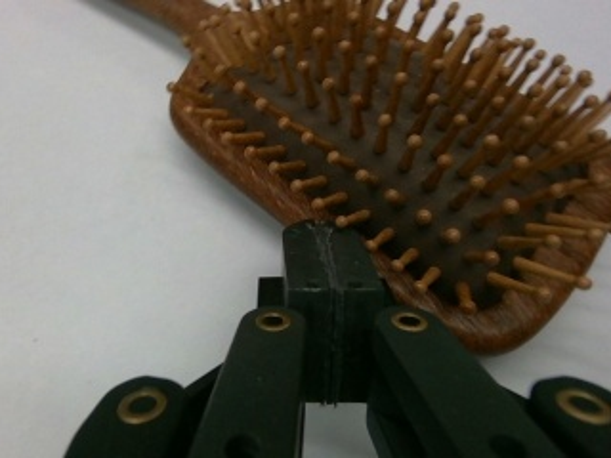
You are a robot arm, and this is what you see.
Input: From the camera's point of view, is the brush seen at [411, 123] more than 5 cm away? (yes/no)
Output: yes
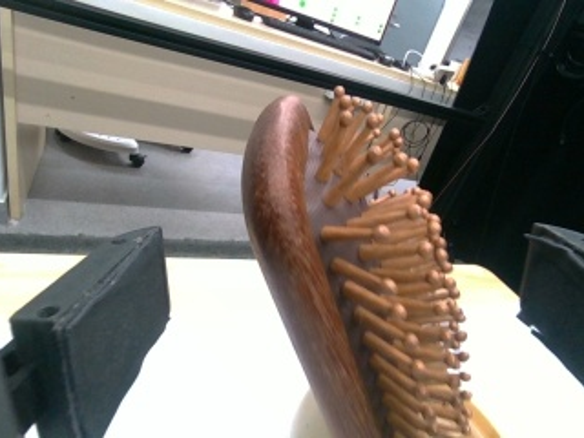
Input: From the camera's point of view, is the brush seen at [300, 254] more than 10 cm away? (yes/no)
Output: no
